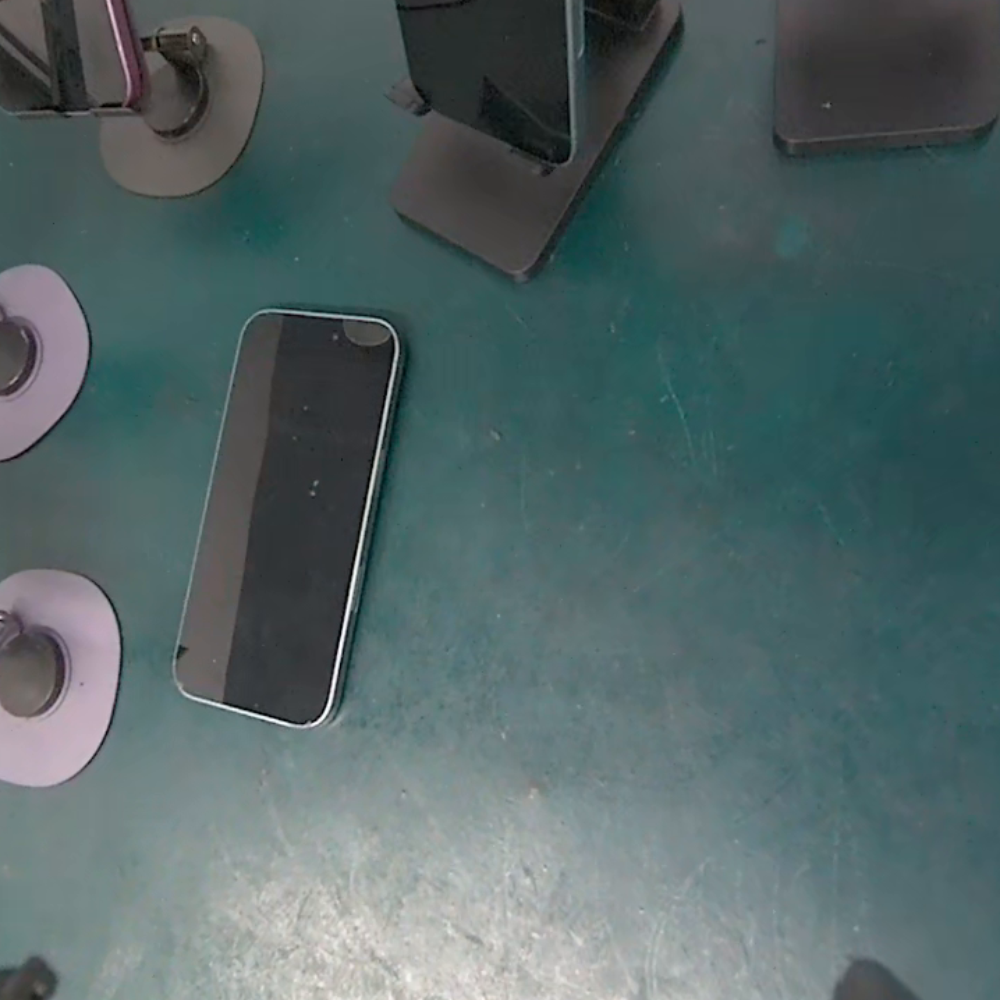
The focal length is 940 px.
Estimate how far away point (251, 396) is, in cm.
37.6
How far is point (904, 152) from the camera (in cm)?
31.8
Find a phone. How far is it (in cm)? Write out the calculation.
Position in the image: (263, 644)
Edge pixels: (250, 714), (326, 316)
Span in the image = sqrt((326 - 250)^2 + (714 - 316)^2) = 405 px
Real span: about 14.6 cm
Distance = focal length * real span / span in the image = 940 * 14.6 / 405 = 33.9 cm
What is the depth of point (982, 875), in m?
0.273
